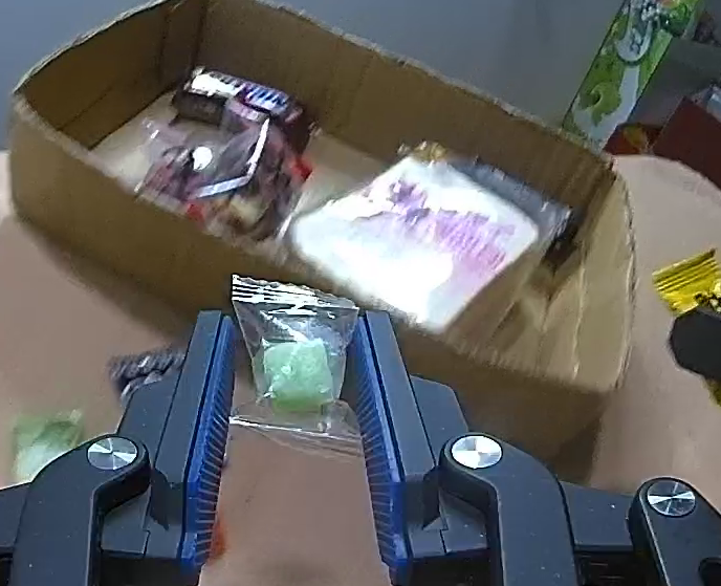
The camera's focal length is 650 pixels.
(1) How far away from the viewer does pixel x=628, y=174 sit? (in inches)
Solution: 17.7
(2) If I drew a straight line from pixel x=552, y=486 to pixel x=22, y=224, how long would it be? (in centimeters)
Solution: 25.0
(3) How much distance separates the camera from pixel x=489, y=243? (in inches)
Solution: 10.6
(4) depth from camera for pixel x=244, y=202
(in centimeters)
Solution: 22.2
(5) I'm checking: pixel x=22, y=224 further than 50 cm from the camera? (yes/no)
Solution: no
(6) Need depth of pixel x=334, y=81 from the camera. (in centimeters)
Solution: 34.2
